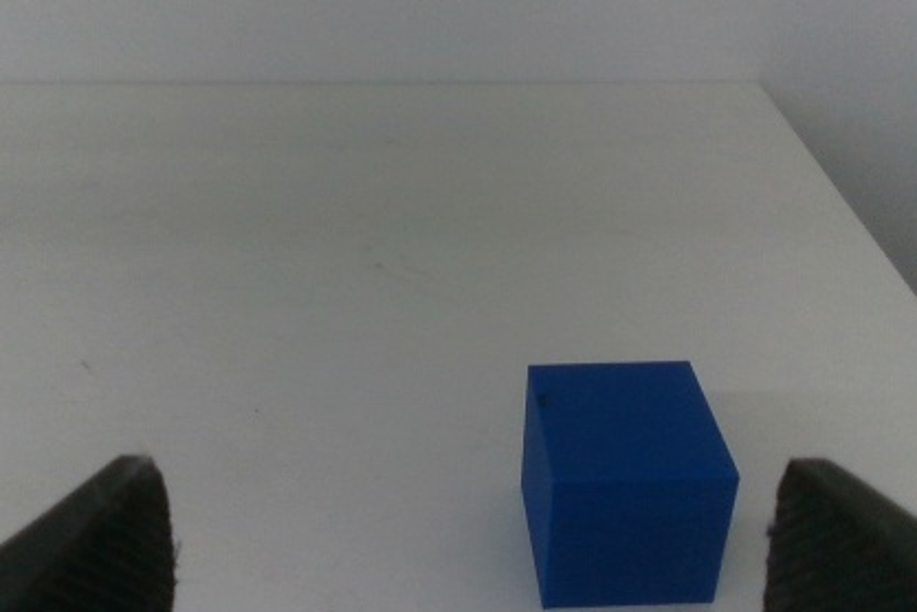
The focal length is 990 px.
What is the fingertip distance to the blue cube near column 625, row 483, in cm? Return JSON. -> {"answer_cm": 14.8}
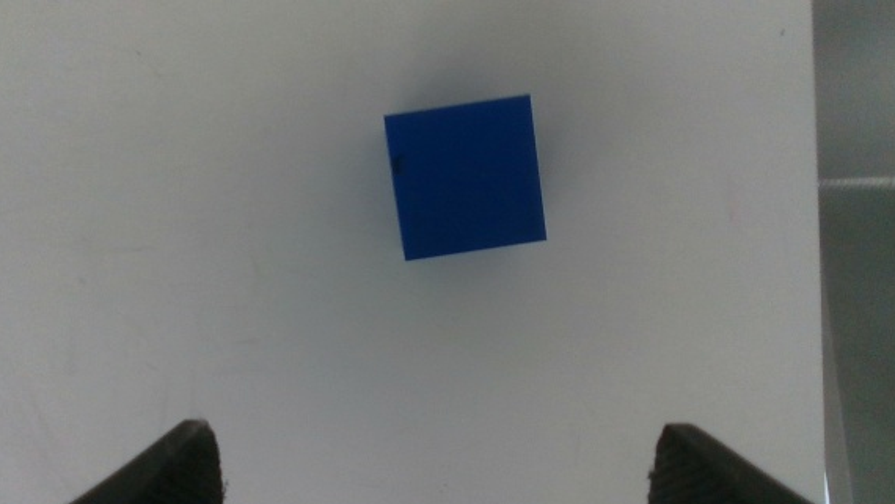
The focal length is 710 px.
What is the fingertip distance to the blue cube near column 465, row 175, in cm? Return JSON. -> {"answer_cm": 13.5}
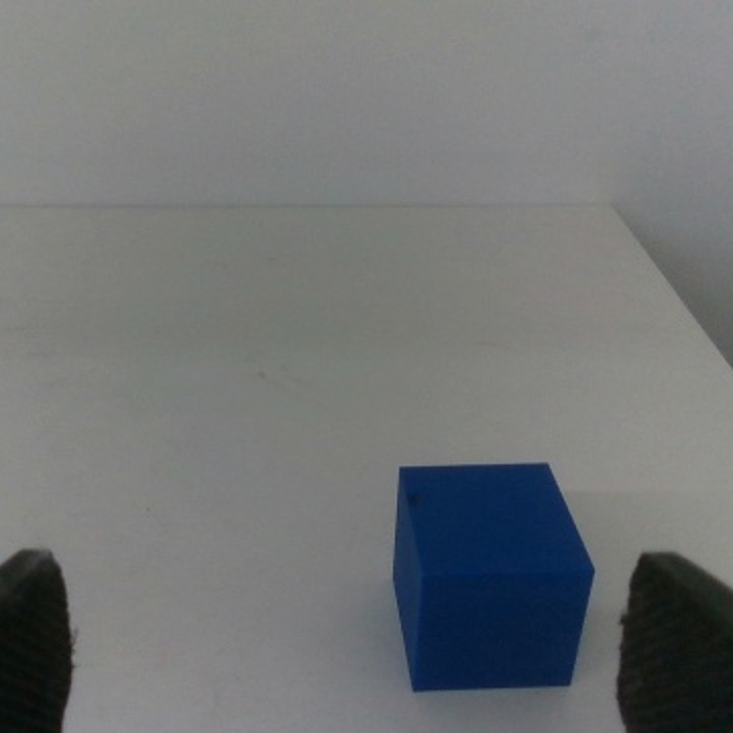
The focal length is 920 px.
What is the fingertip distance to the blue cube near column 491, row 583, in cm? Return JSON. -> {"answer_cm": 15.0}
